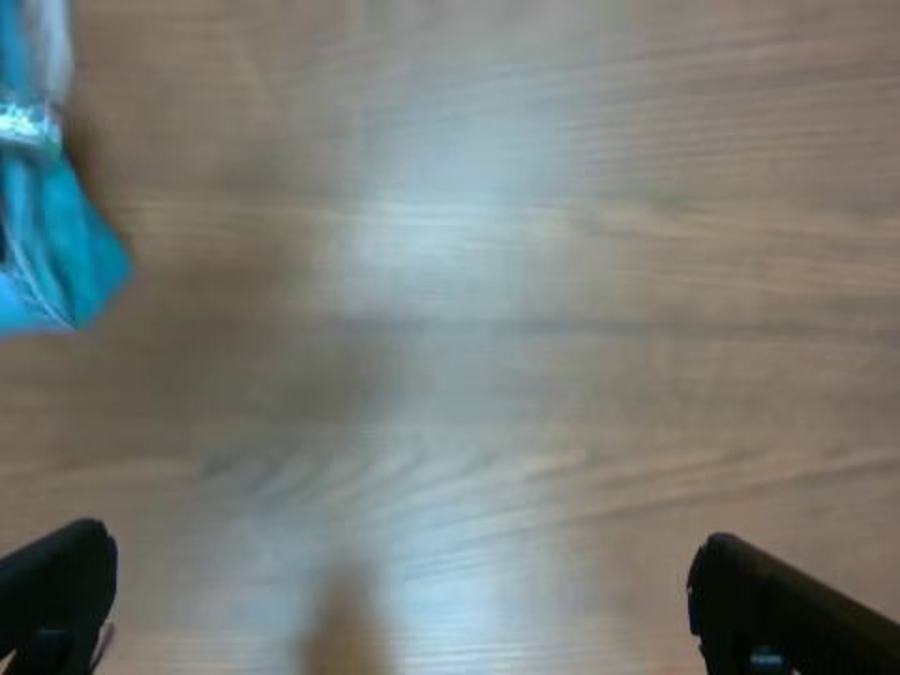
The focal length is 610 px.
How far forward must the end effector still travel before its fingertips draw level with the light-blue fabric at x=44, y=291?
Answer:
Around 20.7 centimetres
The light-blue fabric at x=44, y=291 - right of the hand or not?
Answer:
No
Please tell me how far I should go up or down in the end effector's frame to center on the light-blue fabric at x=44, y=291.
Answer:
Down by 3.8 centimetres
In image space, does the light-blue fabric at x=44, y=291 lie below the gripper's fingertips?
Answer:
No
